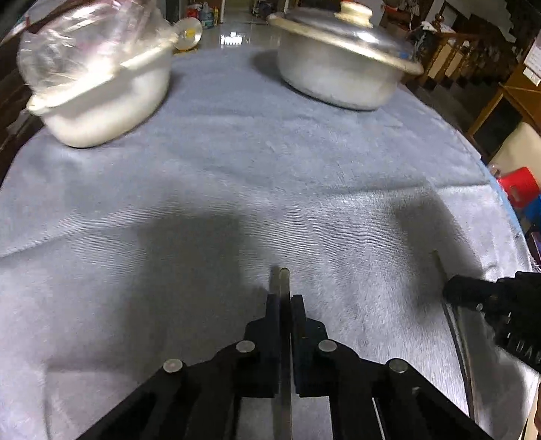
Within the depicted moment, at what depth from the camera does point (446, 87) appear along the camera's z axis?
1855 mm

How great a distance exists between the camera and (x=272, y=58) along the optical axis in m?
0.350

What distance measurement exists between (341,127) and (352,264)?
0.168m

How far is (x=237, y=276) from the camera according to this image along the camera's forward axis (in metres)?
0.141

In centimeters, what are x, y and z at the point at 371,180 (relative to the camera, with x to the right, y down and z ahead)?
(9.6, -3.9, 20.4)

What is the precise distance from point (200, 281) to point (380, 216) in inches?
5.97

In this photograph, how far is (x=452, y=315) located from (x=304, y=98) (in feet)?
0.972

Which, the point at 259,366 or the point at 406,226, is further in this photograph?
the point at 406,226

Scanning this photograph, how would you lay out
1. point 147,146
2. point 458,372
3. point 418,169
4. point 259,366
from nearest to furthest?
point 259,366, point 458,372, point 147,146, point 418,169

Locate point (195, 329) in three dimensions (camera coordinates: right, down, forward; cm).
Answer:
(-4.5, 6.4, 12.1)

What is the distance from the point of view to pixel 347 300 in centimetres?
14.1

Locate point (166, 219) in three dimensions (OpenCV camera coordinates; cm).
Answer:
(-7.5, -0.1, 15.6)

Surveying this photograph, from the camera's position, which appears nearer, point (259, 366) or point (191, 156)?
point (259, 366)

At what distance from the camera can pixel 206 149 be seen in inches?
7.75

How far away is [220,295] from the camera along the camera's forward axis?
134 millimetres

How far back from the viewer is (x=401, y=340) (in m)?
0.129

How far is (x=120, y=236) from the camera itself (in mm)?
144

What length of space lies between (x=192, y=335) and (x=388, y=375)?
0.108 meters

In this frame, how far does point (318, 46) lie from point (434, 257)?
244mm

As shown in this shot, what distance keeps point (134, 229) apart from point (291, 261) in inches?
4.57

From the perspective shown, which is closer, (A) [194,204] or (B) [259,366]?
(B) [259,366]

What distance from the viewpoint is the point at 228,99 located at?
0.247 meters

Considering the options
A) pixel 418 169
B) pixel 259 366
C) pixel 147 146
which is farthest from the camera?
pixel 418 169
